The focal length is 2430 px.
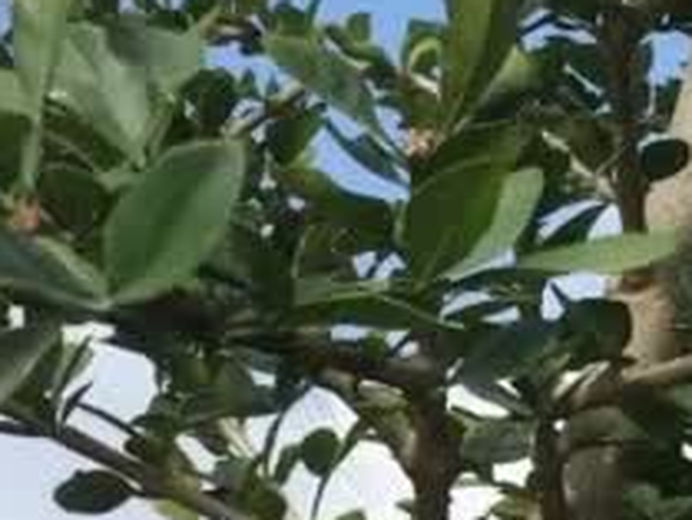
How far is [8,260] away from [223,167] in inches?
2.1

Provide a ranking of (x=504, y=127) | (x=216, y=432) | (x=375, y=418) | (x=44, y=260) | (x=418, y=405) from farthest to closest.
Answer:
(x=216, y=432), (x=375, y=418), (x=418, y=405), (x=504, y=127), (x=44, y=260)

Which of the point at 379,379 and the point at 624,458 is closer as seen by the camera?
the point at 379,379

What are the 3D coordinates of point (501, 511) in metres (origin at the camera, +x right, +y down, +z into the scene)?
(0.08, 0.12, 1.21)

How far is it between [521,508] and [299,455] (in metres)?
0.11

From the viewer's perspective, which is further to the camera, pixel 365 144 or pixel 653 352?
pixel 653 352

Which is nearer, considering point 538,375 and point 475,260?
point 475,260

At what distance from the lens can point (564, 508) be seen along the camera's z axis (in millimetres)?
1023

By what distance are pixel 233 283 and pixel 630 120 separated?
0.30 m

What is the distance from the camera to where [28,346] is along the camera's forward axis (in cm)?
59

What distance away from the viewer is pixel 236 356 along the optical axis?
1.01 meters

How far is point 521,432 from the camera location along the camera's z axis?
100cm

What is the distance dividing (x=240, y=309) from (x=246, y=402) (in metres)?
0.37

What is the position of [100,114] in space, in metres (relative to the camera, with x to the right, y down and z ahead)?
(-0.07, -0.04, 0.66)

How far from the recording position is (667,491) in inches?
42.1

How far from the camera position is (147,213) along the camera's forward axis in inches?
22.7

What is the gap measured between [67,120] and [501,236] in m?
0.14

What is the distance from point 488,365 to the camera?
723mm

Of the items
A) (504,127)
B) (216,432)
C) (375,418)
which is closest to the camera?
(504,127)

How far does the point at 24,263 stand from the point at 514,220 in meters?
0.16

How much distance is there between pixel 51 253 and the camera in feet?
1.91

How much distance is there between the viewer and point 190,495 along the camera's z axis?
954 millimetres

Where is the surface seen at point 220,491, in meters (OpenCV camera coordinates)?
(-0.06, 0.10, 1.11)
